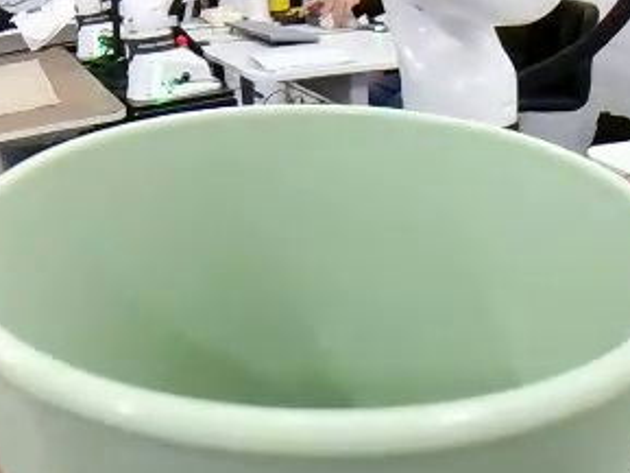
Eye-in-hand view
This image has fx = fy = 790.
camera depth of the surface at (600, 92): 3179 mm.
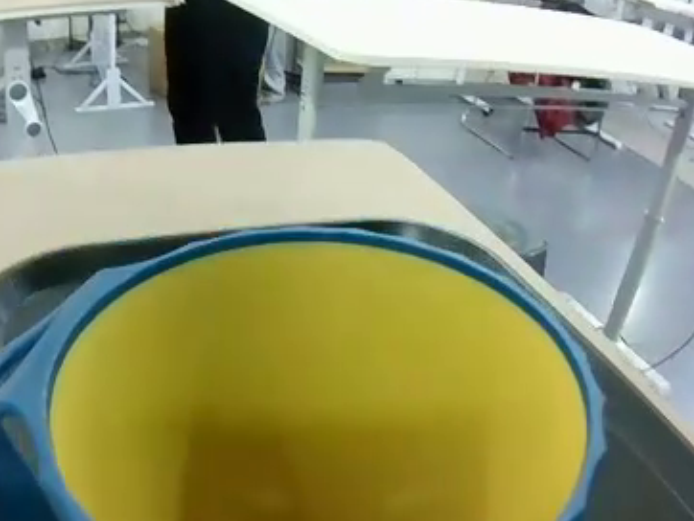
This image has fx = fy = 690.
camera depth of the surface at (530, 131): 3579 mm.
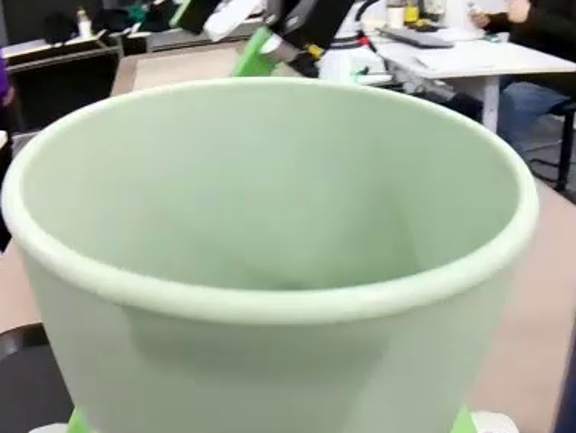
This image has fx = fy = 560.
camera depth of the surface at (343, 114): 124 mm.
